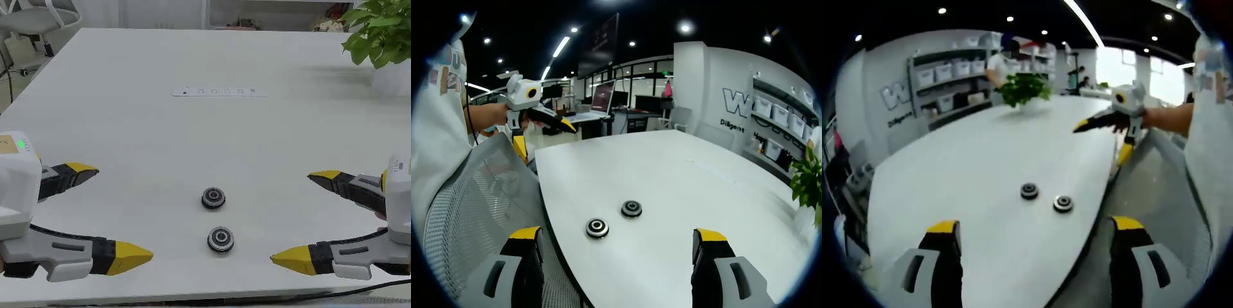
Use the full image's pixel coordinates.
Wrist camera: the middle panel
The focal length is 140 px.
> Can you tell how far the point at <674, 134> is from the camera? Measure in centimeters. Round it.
109
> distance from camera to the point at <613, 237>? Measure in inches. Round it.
9
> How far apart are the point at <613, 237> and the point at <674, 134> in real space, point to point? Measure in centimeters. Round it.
107
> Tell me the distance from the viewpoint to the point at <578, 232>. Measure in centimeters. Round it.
23
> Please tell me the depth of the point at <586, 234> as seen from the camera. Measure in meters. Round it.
0.23
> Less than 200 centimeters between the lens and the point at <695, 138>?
Yes.
